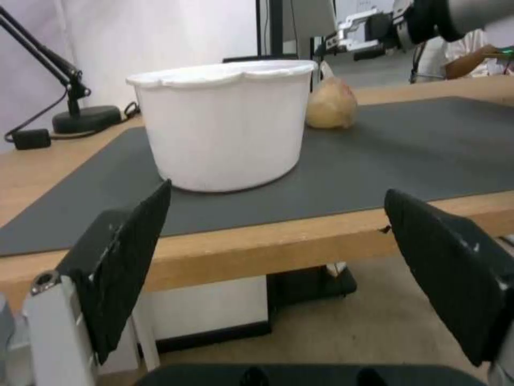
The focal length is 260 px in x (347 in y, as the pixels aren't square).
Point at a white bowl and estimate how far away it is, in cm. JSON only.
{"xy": [224, 124], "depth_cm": 25.5}
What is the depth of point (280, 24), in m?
0.915
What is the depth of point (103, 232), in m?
0.086
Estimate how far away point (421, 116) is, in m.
0.508
